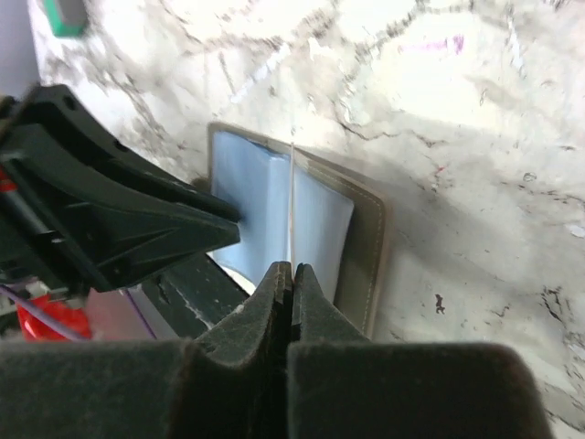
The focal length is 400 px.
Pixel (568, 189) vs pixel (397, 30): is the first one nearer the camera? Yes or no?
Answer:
yes
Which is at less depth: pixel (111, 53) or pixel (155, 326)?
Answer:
Pixel (111, 53), it seems.
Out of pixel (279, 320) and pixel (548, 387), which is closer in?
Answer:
It looks like pixel (279, 320) is nearer.
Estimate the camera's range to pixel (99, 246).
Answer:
About 9 in from the camera.
